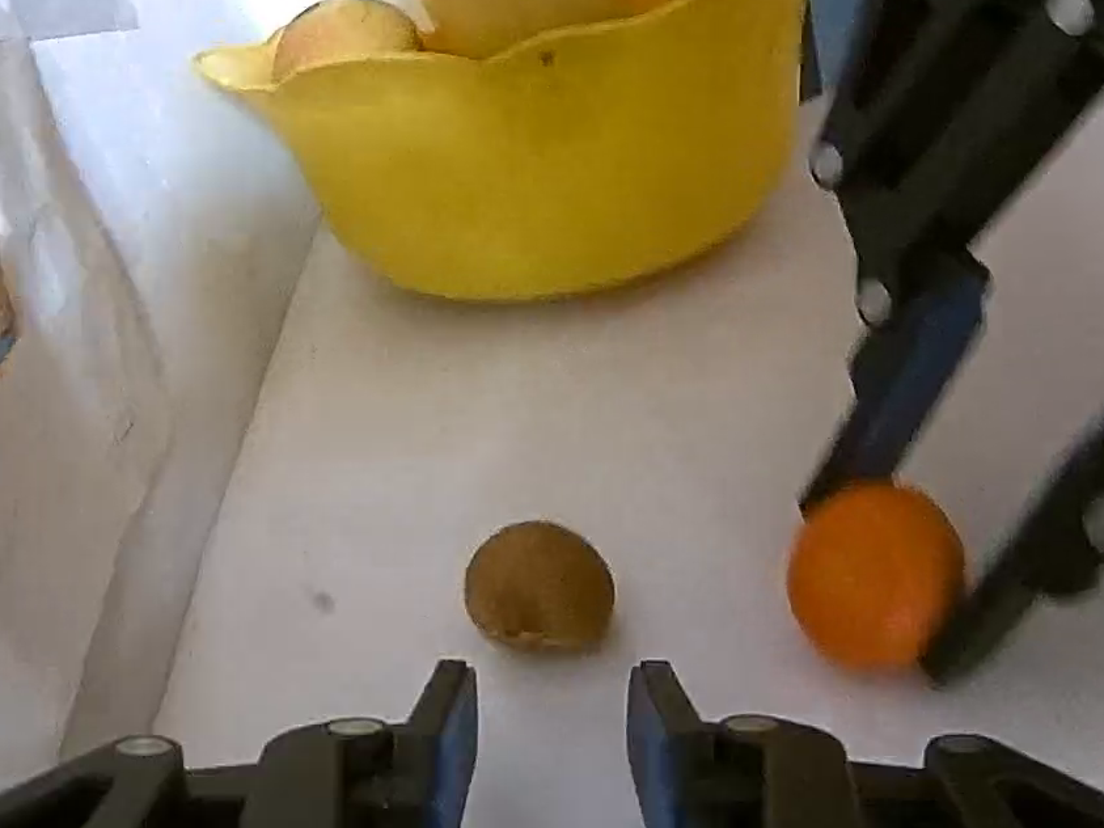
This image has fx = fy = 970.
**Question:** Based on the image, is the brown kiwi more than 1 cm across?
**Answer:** Yes.

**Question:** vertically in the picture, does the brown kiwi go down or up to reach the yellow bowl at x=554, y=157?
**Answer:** Up.

